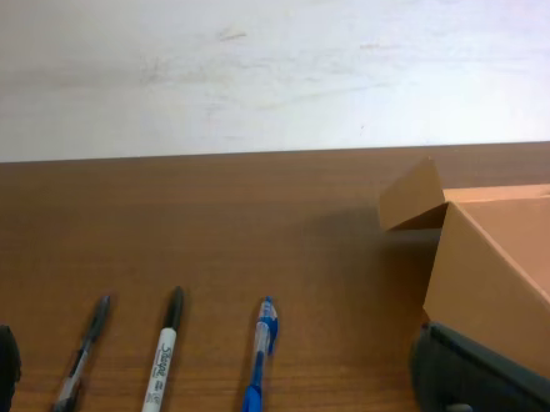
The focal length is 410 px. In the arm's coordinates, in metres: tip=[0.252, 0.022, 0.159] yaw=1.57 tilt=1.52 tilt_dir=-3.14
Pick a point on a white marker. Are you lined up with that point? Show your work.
White marker: pixel (154, 395)
Spot straight below the gripper: below the picture
Error right in the picture ≈ -0.054 m
Error up in the picture ≈ 0.102 m
Picture right, in the arm's axes = (cos(yaw), sin(yaw)) = (cos(1.57), sin(1.57)) = (0.001, 1.000)
Picture up, in the arm's axes = (-sin(yaw), cos(yaw)) = (-1.000, 0.001)
Move = error right * picture right + error up * picture up = -0.054 * (0.001, 1.000) + 0.102 * (-1.000, 0.001) = (-0.102, -0.054) m
Target = tip + move = (0.252, 0.022) + (-0.102, -0.054) = (0.150, -0.032) m
Length of the move = sqrt((-0.102)^2 + (-0.054)^2) = 0.115 m
Lined up (within 0.02 m)? 0.115 >= 0.02, so no
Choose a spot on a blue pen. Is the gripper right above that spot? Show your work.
Blue pen: pixel (268, 318)
Spot straight below the gripper: below the picture
Error right in the picture ≈ 0.027 m
Error up in the picture ≈ 0.165 m
Picture right, in the arm's axes = (cos(yaw), sin(yaw)) = (cos(1.57), sin(1.57)) = (0.001, 1.000)
Picture up, in the arm's axes = (-sin(yaw), cos(yaw)) = (-1.000, 0.001)
Move = error right * picture right + error up * picture up = 0.027 * (0.001, 1.000) + 0.165 * (-1.000, 0.001) = (-0.165, 0.027) m
Target = tip + move = (0.252, 0.022) + (-0.165, 0.027) = (0.087, 0.049) m
Length of the move = sqrt((-0.165)^2 + 0.027^2) = 0.167 m
Lined up (within 0.02 m)? 0.167 >= 0.02, so no
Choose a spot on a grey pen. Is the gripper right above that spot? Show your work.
Grey pen: pixel (63, 405)
Spot straight below the gripper: below the picture
Error right in the picture ≈ -0.115 m
Error up in the picture ≈ 0.100 m
Picture right, in the arm's axes = (cos(yaw), sin(yaw)) = (cos(1.57), sin(1.57)) = (0.001, 1.000)
Picture up, in the arm's axes = (-sin(yaw), cos(yaw)) = (-1.000, 0.001)
Move = error right * picture right + error up * picture up = -0.115 * (0.001, 1.000) + 0.100 * (-1.000, 0.001) = (-0.100, -0.115) m
Target = tip + move = (0.252, 0.022) + (-0.100, -0.115) = (0.152, -0.093) m
Length of the move = sqrt((-0.100)^2 + (-0.115)^2) = 0.152 m
Lined up (within 0.02 m)? 0.152 >= 0.02, so no
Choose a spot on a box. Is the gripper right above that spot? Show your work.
Box: pixel (524, 292)
Spot straight below the gripper: below the picture
Error right in the picture ≈ 0.150 m
Error up in the picture ≈ 0.088 m
Picture right, in the arm's axes = (cos(yaw), sin(yaw)) = (cos(1.57), sin(1.57)) = (0.001, 1.000)
Picture up, in the arm's axes = (-sin(yaw), cos(yaw)) = (-1.000, 0.001)
Move = error right * picture right + error up * picture up = 0.150 * (0.001, 1.000) + 0.088 * (-1.000, 0.001) = (-0.088, 0.150) m
Target = tip + move = (0.252, 0.022) + (-0.088, 0.150) = (0.164, 0.172) m
Length of the move = sqrt((-0.088)^2 + 0.150^2) = 0.174 m
Lined up (within 0.02 m)? 0.174 >= 0.02, so no
